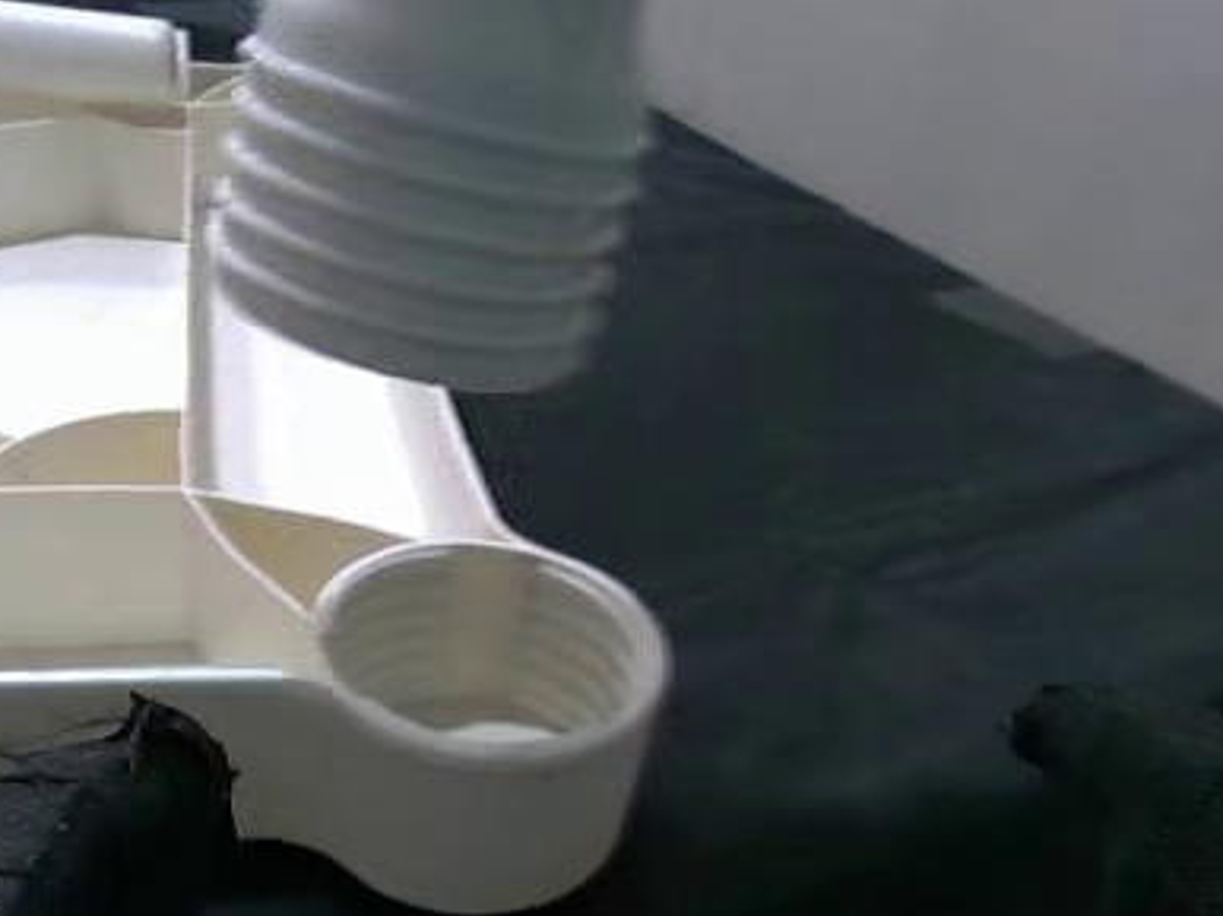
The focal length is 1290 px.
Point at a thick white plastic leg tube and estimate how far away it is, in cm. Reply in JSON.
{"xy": [432, 147], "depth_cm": 13.5}
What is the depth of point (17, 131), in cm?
35.5
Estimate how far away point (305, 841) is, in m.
0.19
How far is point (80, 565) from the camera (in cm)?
20.3
